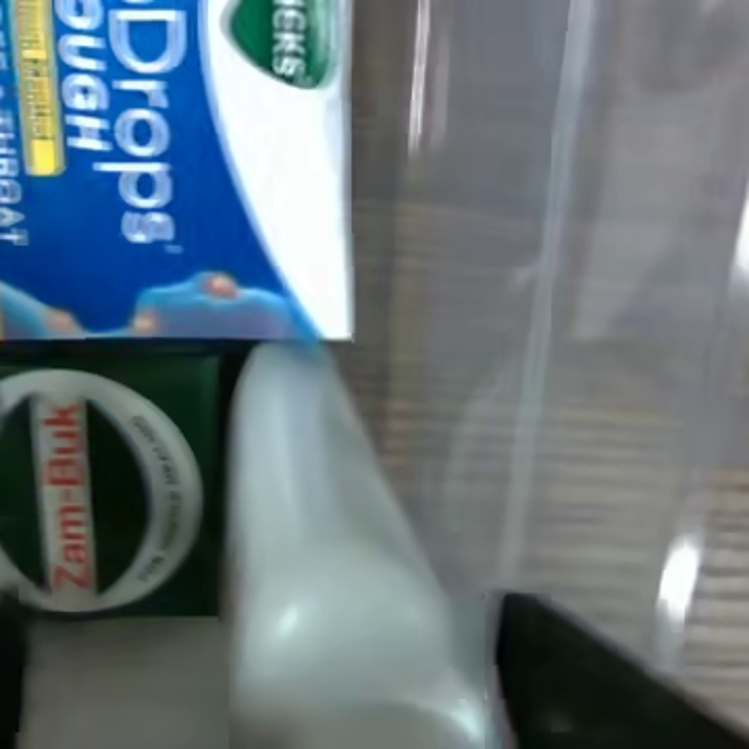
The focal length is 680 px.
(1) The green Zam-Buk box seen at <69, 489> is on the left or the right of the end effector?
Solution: left
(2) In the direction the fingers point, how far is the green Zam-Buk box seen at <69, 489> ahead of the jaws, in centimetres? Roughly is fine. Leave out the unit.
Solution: 4
